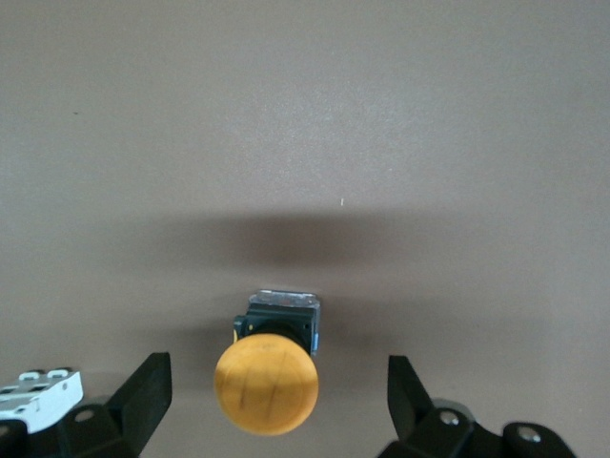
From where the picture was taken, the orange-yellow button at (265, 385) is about 13 centimetres away.
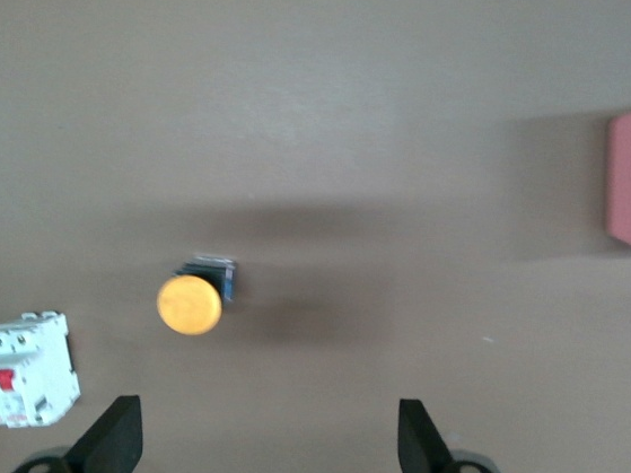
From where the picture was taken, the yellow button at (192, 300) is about 27 centimetres away.
